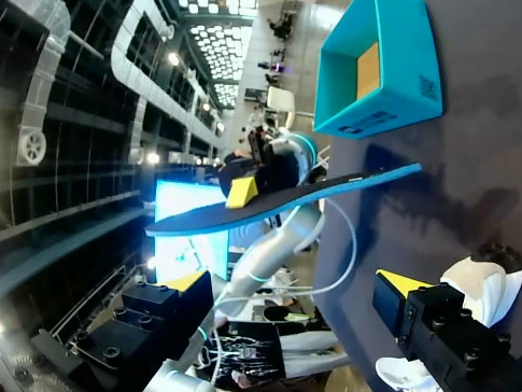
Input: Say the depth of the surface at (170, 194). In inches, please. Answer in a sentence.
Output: It's about 67.3 in away.
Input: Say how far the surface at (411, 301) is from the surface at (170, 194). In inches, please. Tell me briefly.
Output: Close to 71.6 in.
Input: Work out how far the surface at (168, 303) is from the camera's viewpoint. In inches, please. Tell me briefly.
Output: Estimated at 2.8 in.
